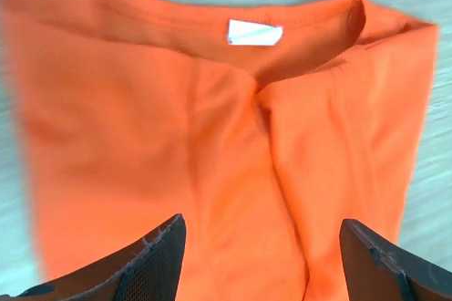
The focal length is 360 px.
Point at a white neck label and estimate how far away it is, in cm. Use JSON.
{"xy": [254, 33], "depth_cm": 19.7}
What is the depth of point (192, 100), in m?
0.195
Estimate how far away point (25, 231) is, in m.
0.186
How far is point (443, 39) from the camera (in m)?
0.260
